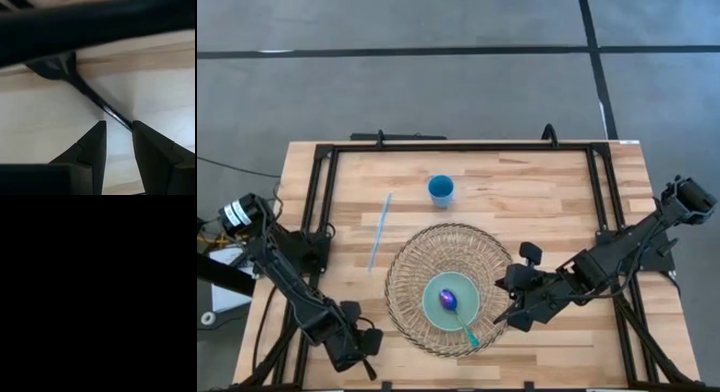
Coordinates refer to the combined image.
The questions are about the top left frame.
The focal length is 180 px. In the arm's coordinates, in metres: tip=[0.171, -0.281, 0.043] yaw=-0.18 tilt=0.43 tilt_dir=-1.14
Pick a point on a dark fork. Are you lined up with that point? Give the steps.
Dark fork: pixel (72, 79)
Going straight down, the gripper lands at: (114, 115)
Error right in the image: about -0.024 m
Error up in the image: about 0.026 m
Image right, in the arm's axes = (cos(yaw), sin(yaw)) = (cos(-0.18), sin(-0.18)) = (0.984, -0.179)
Image up, in the arm's axes = (-sin(yaw), cos(yaw)) = (0.179, 0.984)
Move = error right * image right + error up * image up = -0.024 * (0.984, -0.179) + 0.026 * (0.179, 0.984) = (-0.019, 0.030) m
Goal = tip + move = (0.171, -0.281) + (-0.019, 0.030) = (0.152, -0.251) m
Distance to move = sqrt((-0.019)^2 + 0.030^2) = 0.036 m
Lined up (within 0.02 m)? 0.036 >= 0.02, so no
